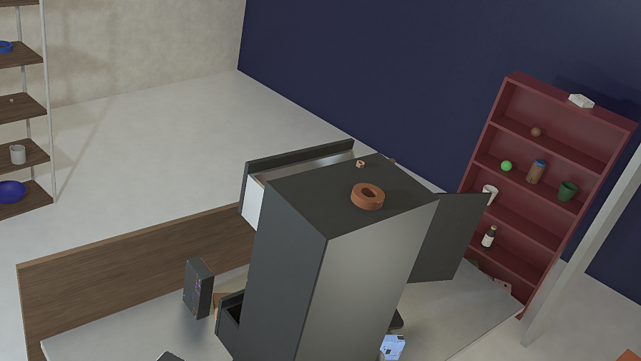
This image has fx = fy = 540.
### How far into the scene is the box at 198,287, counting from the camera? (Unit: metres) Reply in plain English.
The distance between the lens and the box at 198,287 is 1.53 meters.

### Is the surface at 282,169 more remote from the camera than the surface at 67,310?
nope

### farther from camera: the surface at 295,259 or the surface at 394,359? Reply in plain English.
Measured from the camera, the farther of the surface at 295,259 and the surface at 394,359 is the surface at 394,359.

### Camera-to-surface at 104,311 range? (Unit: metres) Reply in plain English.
The distance between the lens and the surface at 104,311 is 1.67 meters.

